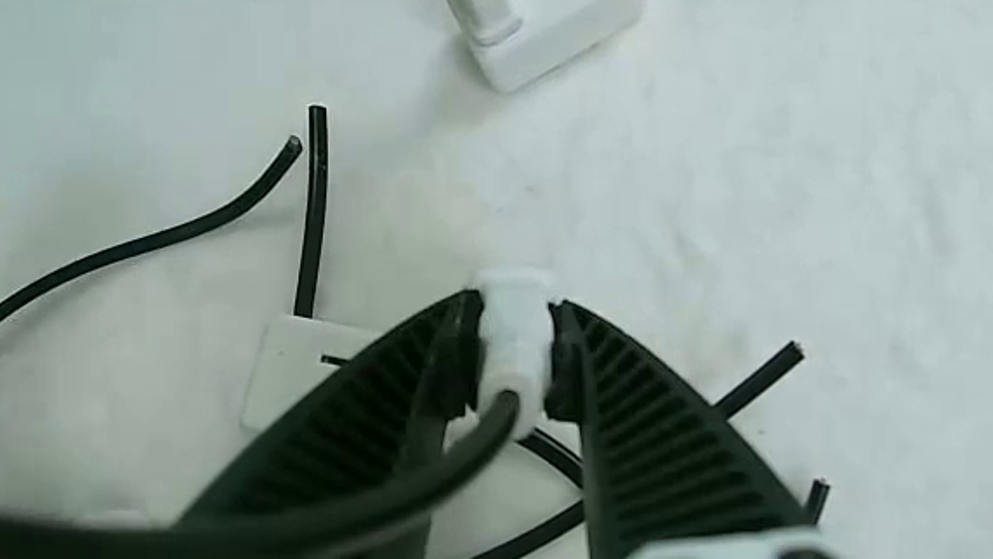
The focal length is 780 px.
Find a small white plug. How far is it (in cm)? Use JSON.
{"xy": [514, 339], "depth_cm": 12.5}
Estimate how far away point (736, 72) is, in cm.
20.4
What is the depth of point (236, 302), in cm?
22.2
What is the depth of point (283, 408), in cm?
18.1
